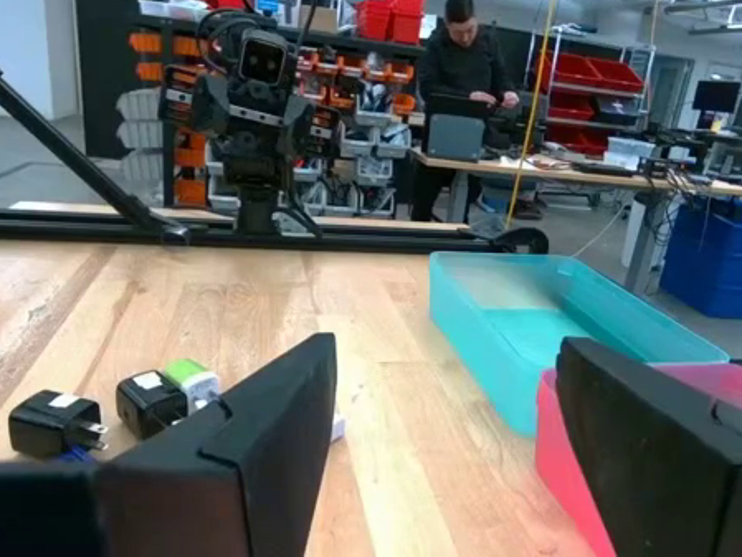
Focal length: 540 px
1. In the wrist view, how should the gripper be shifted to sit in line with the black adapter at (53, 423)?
The move is 21.1 cm to the left and 14.3 cm down.
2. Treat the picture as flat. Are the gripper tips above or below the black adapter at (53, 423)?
In the picture, the gripper tips are above the black adapter at (53, 423).
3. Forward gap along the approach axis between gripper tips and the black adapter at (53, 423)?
Roughly 16.4 cm ahead of the tips.
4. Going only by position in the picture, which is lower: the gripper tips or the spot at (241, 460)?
The spot at (241, 460) is lower in the picture.
